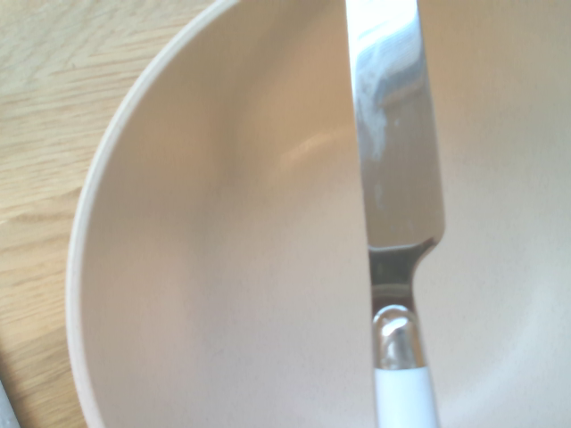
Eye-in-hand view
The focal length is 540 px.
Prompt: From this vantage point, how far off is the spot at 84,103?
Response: 10.4 in

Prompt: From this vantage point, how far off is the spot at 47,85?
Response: 10.4 in

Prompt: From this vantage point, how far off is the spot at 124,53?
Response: 10.5 in

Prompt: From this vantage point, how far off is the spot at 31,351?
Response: 9.9 in

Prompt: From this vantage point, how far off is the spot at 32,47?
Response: 10.5 in

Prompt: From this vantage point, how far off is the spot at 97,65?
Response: 10.5 in

